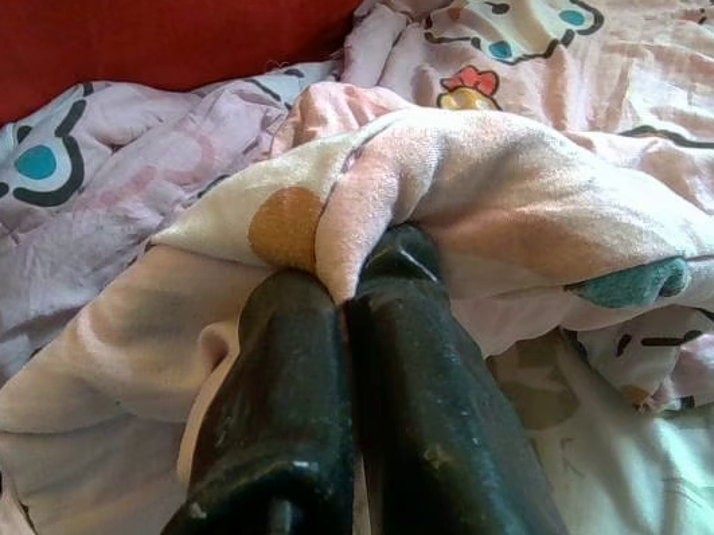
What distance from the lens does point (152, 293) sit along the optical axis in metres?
0.108

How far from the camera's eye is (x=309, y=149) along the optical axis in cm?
9.5

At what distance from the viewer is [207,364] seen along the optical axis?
109 mm

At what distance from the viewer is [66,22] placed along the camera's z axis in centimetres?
37.2

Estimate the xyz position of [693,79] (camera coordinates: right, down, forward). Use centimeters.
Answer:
(33.0, -18.4, 55.2)

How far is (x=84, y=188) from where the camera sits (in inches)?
14.78

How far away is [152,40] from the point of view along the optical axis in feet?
1.472

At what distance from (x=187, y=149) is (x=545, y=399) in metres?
0.309

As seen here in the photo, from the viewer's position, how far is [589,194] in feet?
0.351

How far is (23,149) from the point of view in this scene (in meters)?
0.371

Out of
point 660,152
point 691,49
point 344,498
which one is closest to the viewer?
point 344,498

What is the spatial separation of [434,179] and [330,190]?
0.024 metres

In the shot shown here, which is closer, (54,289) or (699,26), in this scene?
(54,289)

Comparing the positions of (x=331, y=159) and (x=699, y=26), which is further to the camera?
(x=699, y=26)

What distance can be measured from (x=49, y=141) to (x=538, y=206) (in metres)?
0.381

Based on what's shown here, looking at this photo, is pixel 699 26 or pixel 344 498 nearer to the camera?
pixel 344 498

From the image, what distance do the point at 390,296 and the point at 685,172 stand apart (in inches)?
16.15

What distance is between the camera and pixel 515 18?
0.635m

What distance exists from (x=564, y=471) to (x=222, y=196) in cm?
29.3

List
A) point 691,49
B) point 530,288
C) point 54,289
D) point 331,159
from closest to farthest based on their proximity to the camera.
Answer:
point 331,159 → point 530,288 → point 54,289 → point 691,49

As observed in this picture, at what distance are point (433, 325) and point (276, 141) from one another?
0.304m

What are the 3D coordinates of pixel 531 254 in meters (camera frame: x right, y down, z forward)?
(0.033, -0.002, 0.106)

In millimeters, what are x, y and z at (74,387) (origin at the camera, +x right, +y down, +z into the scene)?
(-62, 27, 115)
